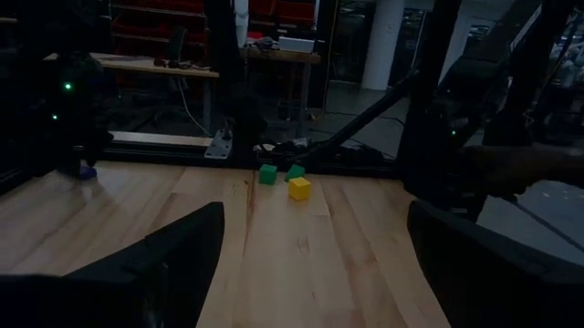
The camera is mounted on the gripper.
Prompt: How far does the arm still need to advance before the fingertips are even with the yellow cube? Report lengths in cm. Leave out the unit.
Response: 40

